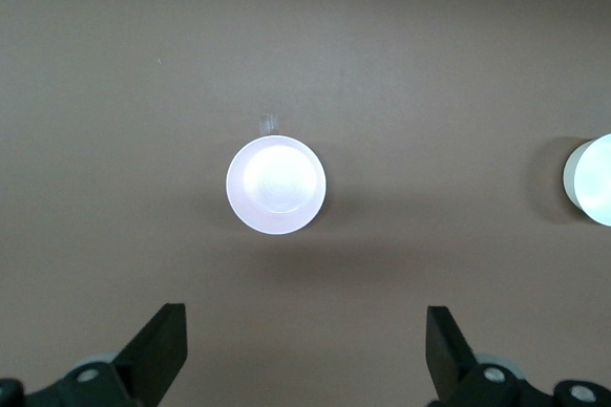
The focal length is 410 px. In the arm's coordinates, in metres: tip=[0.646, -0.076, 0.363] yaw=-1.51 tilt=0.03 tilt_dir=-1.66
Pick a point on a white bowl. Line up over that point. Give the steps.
White bowl: pixel (275, 178)
Spot straight below the gripper: (318, 183)
Error right in the picture ≈ -0.055 m
Error up in the picture ≈ 0.004 m
Picture right, in the arm's axes = (cos(yaw), sin(yaw)) = (cos(-1.51), sin(-1.51)) = (0.061, -0.998)
Picture up, in the arm's axes = (-sin(yaw), cos(yaw)) = (0.998, 0.061)
Move = error right · picture right + error up · picture up = -0.055 · (0.061, -0.998) + 0.004 · (0.998, 0.061) = (0.001, 0.055) m
Goal = tip + move = (0.646, -0.076) + (0.001, 0.055) = (0.647, -0.021) m
Length of the move = √(0.001² + 0.055²) = 0.055 m
Already lined up (within 0.02 m)? 0.055 ≥ 0.02, so no
